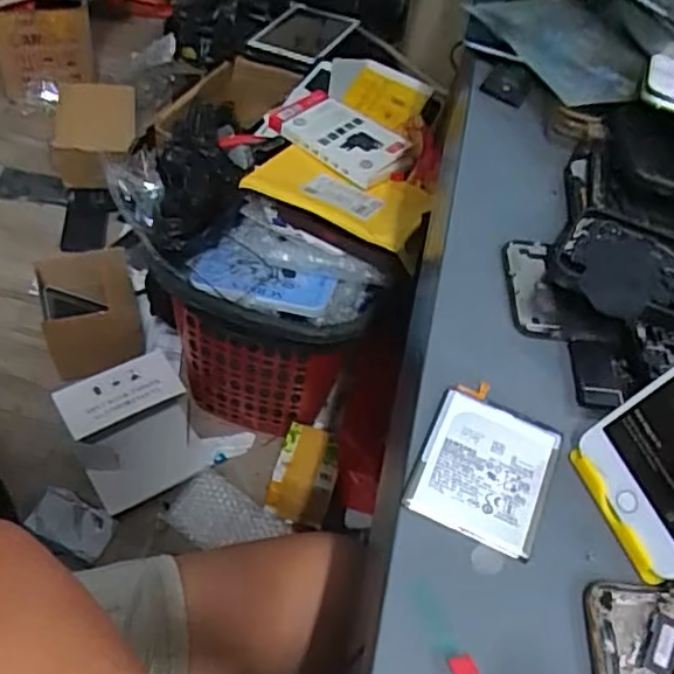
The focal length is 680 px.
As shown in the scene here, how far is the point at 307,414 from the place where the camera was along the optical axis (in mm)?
1069

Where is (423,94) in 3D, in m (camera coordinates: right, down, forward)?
(0.128, -0.362, 1.066)

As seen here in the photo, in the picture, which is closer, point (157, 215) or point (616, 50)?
point (616, 50)

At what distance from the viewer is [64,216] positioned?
4.454 feet

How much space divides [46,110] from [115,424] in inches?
33.04

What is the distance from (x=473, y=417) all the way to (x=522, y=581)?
81 millimetres

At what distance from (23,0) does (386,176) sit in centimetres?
97.8

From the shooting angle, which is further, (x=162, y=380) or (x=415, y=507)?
(x=162, y=380)

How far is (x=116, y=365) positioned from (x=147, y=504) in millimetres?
227

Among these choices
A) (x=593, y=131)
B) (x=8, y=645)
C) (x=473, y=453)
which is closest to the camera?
(x=8, y=645)

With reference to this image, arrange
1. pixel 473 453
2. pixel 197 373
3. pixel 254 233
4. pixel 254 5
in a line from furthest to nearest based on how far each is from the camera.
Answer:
pixel 254 5 > pixel 197 373 > pixel 254 233 > pixel 473 453

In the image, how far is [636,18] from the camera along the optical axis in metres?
0.486

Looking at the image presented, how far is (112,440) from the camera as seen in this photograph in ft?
3.585

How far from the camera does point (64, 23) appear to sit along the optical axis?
146.1cm

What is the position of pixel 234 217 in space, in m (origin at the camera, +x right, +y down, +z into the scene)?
(-0.130, -0.149, 0.871)

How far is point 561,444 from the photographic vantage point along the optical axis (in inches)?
13.58

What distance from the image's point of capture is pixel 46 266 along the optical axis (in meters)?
1.115

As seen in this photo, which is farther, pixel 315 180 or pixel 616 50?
pixel 315 180

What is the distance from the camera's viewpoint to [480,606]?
29.3 centimetres

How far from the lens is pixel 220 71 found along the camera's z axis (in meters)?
1.347

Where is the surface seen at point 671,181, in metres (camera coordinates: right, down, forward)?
(0.198, -0.091, 0.426)

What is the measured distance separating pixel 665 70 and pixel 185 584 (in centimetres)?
49.0

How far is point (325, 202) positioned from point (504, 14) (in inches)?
15.23
